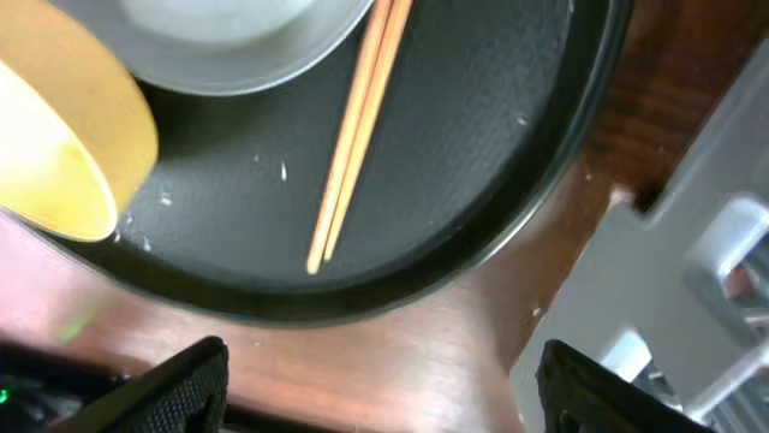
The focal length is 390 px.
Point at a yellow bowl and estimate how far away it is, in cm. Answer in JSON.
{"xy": [78, 134], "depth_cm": 14.9}
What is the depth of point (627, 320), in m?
0.177
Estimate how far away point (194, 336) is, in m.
0.315
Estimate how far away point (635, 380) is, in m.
0.182
